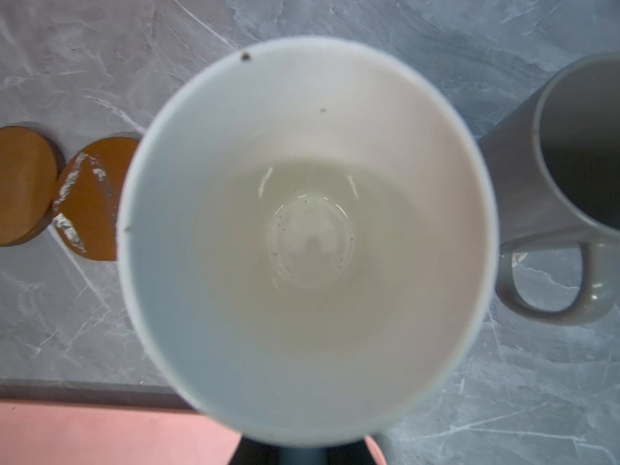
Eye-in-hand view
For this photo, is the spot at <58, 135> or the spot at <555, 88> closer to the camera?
the spot at <555, 88>
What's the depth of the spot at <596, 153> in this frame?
14.8 centimeters
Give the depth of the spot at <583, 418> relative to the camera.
20.6 centimeters
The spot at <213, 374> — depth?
6.2 centimeters
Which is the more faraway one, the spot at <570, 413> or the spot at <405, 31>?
the spot at <405, 31>
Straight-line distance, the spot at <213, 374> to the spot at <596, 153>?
21.7 centimeters
